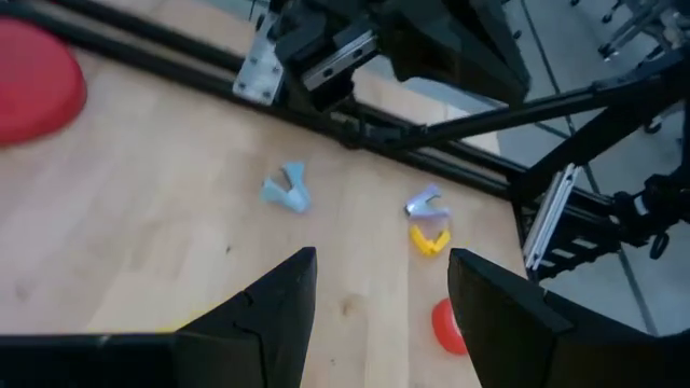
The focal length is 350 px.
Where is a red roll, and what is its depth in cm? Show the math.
Location: (446, 326)
Edge pixels: (437, 303), (455, 353)
Span in the image = √((455 − 437)² + (353 − 303)²) = 53 px
Actual span ≈ 5.4 cm
Depth = focal length × actual span / span in the image = 350 × 5.4 / 53 = 35.7 cm
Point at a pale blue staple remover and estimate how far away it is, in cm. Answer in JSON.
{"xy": [287, 189], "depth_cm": 40.5}
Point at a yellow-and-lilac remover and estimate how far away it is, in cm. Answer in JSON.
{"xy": [431, 244], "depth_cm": 42.4}
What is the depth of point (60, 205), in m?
0.31
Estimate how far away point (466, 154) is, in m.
0.54
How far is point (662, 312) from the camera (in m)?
1.82
